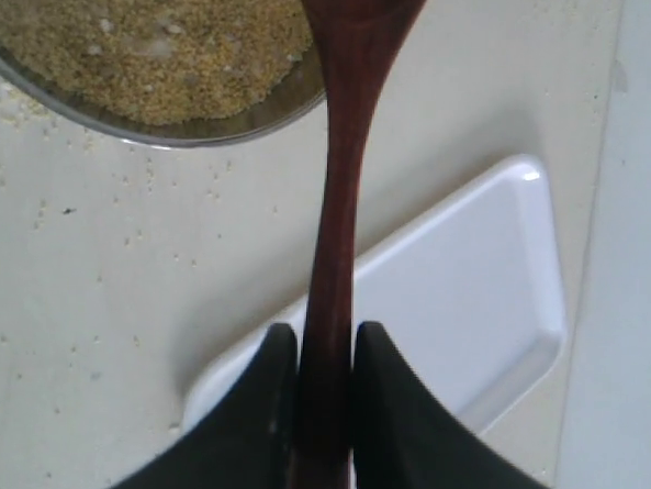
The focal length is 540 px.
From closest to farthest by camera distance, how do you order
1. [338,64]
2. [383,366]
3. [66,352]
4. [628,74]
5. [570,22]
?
[383,366] < [338,64] < [66,352] < [570,22] < [628,74]

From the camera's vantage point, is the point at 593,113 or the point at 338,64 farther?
the point at 593,113

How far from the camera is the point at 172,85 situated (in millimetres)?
167

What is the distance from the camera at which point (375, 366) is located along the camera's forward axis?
0.10 m

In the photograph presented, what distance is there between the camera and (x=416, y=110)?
0.29 metres

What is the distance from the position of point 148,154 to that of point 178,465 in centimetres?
17.3

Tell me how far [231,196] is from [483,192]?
6.51 inches

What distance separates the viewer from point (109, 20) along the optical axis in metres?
0.16

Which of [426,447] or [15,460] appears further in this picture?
[15,460]

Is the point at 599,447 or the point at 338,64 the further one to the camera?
the point at 599,447

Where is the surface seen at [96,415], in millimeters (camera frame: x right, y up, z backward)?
(-102, -76, -247)

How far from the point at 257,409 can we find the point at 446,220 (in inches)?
10.19

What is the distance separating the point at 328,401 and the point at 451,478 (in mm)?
37

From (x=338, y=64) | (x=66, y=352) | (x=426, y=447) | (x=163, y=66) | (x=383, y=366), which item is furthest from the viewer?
(x=66, y=352)

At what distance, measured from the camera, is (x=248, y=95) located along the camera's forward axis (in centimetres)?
18.2

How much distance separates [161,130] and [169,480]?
0.12m

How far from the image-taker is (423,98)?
0.28 metres

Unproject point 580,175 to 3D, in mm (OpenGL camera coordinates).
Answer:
(180, 49, -383)

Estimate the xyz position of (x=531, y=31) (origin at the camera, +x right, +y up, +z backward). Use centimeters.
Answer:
(12.0, 12.4, -31.2)

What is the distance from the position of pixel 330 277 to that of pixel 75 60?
10.5cm

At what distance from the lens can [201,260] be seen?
0.25 metres

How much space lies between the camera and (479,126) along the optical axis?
0.32m

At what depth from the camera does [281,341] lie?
0.11 m
